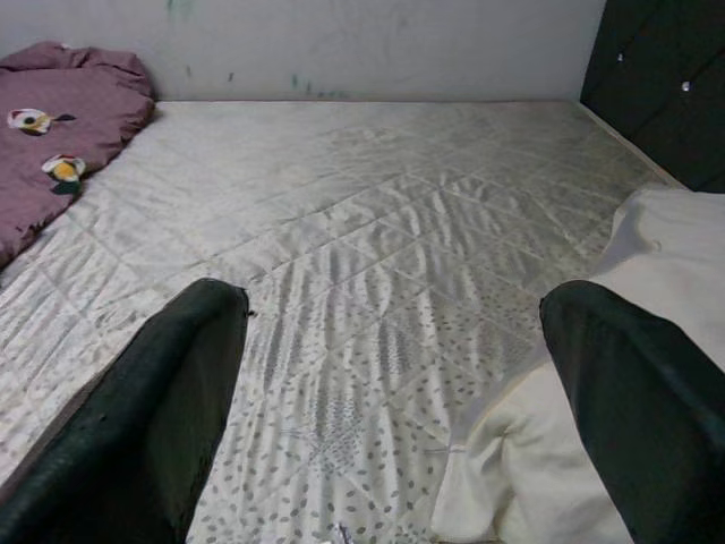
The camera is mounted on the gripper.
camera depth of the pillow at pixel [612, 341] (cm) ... 7.8
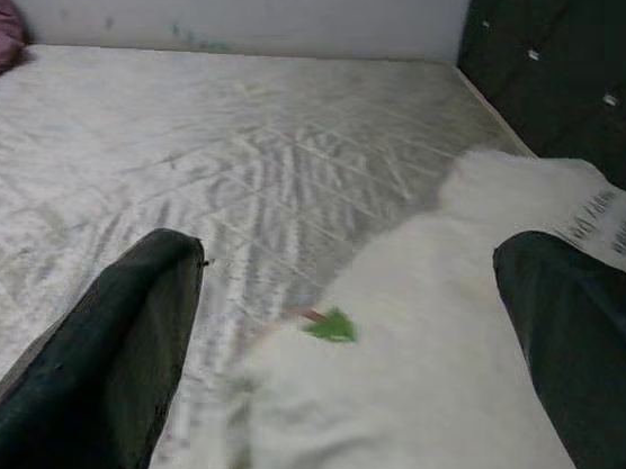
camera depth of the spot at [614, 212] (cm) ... 51.9
